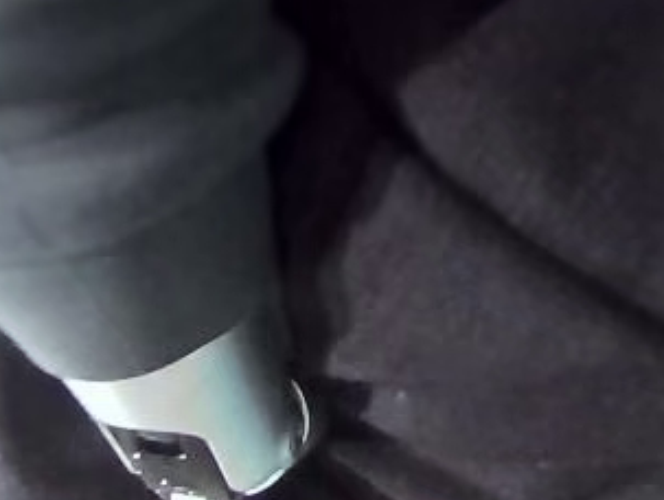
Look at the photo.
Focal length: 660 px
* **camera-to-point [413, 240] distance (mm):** 72
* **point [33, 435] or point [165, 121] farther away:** point [33, 435]
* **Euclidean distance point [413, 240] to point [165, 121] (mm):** 29
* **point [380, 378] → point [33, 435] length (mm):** 60
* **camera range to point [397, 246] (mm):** 73
